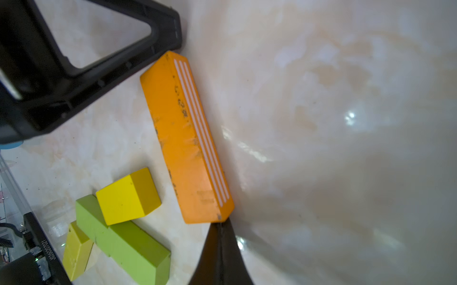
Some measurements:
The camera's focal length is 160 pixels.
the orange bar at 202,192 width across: 2.9cm
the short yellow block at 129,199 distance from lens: 11.7cm
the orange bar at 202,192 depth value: 8.3cm
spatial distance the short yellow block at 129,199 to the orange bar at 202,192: 6.9cm
